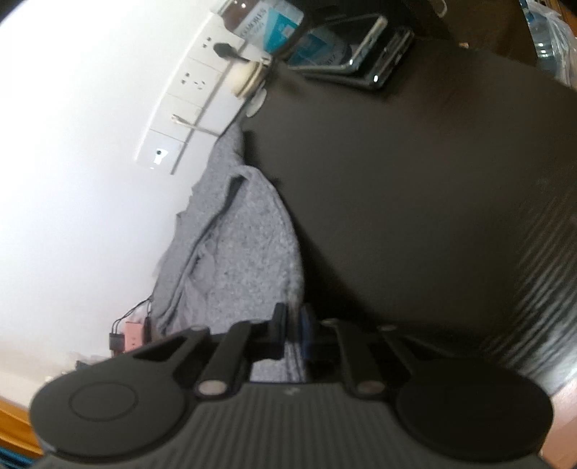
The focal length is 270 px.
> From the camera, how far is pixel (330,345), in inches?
3.4 in.
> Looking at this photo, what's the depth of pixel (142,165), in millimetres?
472 mm.
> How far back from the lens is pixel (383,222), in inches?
5.7 in.
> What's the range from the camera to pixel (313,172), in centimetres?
21.1 cm.
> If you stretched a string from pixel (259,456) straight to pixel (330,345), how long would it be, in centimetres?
5.6 cm.
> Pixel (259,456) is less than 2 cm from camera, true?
No.
